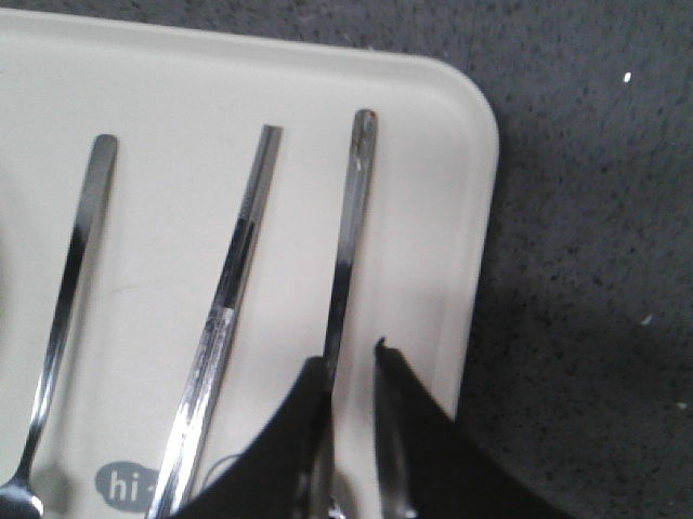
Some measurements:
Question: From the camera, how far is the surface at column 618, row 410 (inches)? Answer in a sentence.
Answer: The estimated depth of the surface at column 618, row 410 from the camera is 7.6 inches.

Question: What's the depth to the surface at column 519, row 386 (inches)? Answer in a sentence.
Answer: The surface at column 519, row 386 is at a depth of 7.8 inches.

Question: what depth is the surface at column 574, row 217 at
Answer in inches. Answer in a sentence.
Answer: Along the camera's viewing axis, the surface at column 574, row 217 is 8.0 inches out.

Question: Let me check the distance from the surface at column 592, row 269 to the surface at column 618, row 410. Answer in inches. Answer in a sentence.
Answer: Between the surface at column 592, row 269 and the surface at column 618, row 410, the distance is 2.0 inches.

